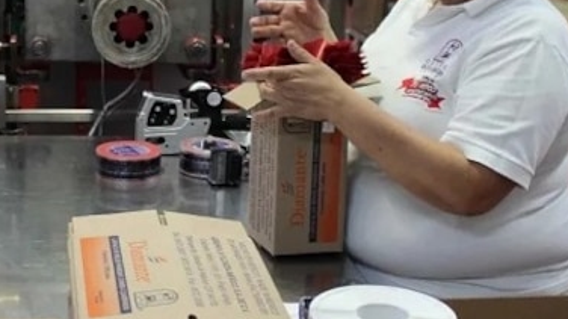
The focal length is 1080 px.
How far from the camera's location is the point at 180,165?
7.94 feet

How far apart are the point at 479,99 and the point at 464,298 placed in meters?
0.31

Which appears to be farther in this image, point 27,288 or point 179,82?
point 179,82

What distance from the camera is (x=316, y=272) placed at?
184 cm

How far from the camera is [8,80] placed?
2.79 m

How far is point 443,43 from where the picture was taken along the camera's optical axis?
1.74 meters

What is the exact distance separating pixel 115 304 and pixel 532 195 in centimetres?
87

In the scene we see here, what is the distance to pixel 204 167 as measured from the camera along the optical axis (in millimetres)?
2357

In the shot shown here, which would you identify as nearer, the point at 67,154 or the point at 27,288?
the point at 27,288

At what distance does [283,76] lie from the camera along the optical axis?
166cm

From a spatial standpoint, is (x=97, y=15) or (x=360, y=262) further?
(x=97, y=15)

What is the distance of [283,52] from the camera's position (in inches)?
67.0

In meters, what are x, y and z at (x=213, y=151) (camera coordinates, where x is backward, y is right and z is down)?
(-2.32, -0.15, -0.02)

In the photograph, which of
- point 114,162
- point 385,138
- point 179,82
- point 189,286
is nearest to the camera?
point 189,286

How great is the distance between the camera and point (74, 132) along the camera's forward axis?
2903 mm

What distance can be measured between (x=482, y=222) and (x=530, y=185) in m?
0.10

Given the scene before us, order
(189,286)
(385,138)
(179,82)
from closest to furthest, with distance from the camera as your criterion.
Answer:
(189,286) < (385,138) < (179,82)

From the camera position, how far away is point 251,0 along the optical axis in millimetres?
2855

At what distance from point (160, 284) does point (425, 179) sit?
0.62 m

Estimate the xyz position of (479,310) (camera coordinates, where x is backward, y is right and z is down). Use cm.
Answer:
(-147, 25, 20)

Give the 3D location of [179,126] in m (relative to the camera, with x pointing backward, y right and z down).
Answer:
(-2.54, -0.25, -0.08)

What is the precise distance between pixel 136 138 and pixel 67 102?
43 cm

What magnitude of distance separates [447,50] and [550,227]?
1.03 ft
